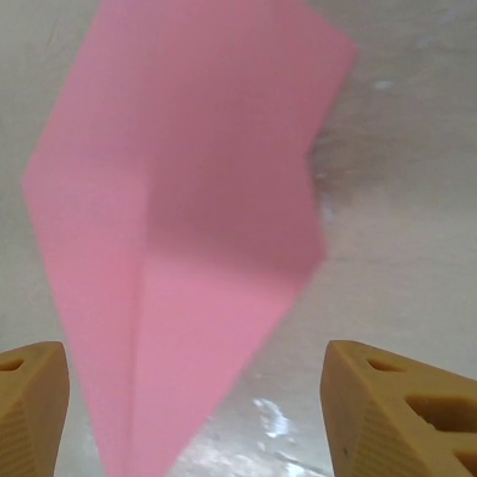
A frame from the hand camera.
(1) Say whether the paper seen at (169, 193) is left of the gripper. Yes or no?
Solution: yes
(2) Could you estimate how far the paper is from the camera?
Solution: 18.3 cm
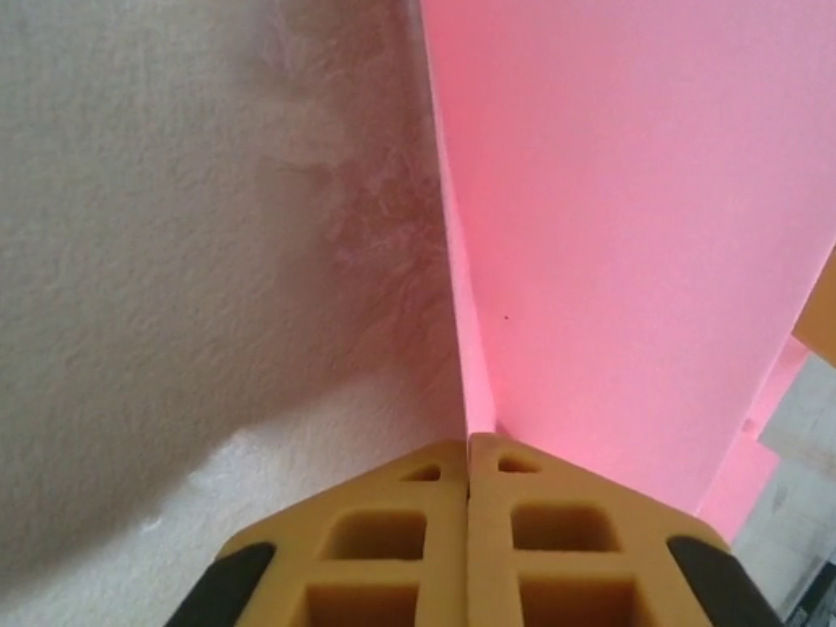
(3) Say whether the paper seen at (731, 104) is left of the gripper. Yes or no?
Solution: no
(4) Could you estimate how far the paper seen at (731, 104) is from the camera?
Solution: 10.1 cm
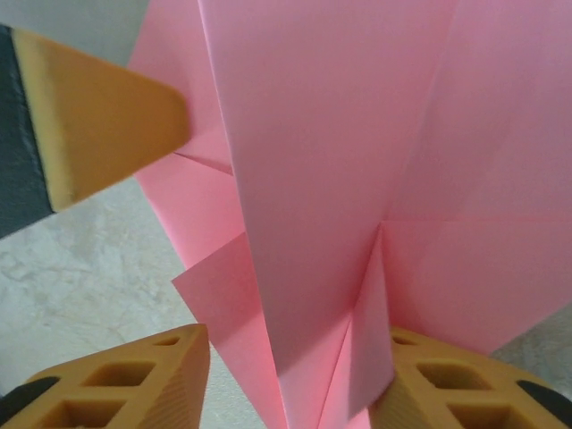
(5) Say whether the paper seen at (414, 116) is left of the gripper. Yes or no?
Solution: no
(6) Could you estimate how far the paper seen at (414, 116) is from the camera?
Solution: 8.8 cm
